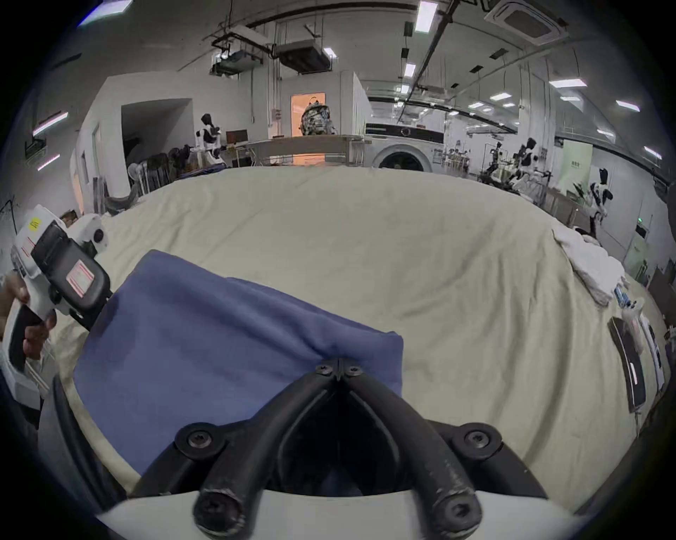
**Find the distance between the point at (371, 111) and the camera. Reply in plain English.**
The z-distance from the camera to the point at (371, 111) is 5.926 m.

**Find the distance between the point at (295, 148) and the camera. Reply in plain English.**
The z-distance from the camera to the point at (295, 148) is 1.256 m.

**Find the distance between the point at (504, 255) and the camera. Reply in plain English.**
The z-distance from the camera to the point at (504, 255) is 0.232 m.

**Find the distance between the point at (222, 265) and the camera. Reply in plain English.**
The z-distance from the camera to the point at (222, 265) is 0.215 m.

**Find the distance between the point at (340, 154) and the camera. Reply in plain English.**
The z-distance from the camera to the point at (340, 154) is 1.386 m.

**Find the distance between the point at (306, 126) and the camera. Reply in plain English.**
The z-distance from the camera to the point at (306, 126) is 1.225 m.

